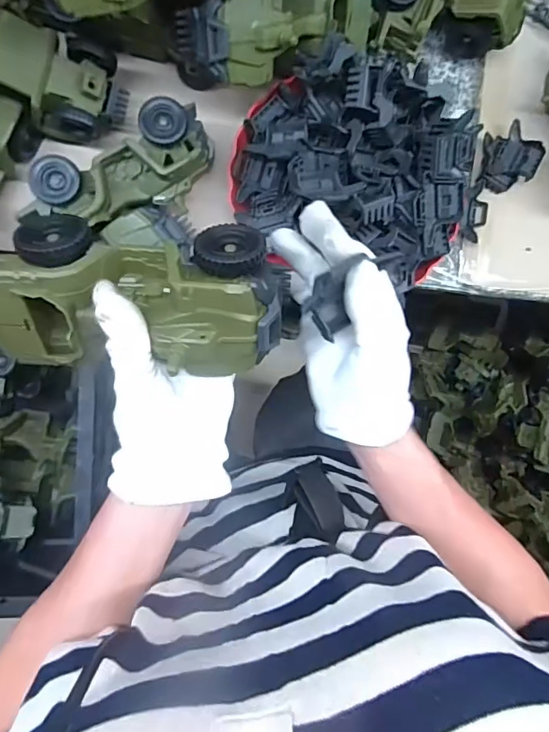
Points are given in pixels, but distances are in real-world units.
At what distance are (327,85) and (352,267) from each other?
0.940 feet

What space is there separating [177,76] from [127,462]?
431 mm

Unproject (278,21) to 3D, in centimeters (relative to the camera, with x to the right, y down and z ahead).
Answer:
(0.4, -29.1, 40.4)

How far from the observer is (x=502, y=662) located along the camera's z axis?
0.684 ft

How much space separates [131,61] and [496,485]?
952mm

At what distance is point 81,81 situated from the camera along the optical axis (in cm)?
45.3

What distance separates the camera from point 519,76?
0.561 m

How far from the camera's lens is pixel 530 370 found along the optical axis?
3.583 feet

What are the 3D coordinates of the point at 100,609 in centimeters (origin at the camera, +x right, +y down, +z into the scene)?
(-10.4, 14.5, 31.5)

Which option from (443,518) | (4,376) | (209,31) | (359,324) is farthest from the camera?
(4,376)

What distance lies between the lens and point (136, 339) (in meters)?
0.295

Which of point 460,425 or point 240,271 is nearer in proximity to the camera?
point 240,271

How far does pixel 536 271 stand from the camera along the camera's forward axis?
22.66 inches

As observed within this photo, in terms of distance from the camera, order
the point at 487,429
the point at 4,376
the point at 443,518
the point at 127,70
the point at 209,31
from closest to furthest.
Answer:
the point at 443,518 → the point at 209,31 → the point at 127,70 → the point at 4,376 → the point at 487,429

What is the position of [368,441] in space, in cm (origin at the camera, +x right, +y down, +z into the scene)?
(6.3, 4.9, 33.4)

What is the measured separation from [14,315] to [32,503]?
1.815ft

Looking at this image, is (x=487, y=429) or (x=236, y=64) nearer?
(x=236, y=64)

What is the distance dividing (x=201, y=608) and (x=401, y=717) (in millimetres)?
139

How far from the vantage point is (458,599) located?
251 millimetres

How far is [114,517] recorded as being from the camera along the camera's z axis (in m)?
0.320

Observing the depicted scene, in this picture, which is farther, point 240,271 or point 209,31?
point 209,31

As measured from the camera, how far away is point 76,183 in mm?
458

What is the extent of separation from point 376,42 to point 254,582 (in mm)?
515
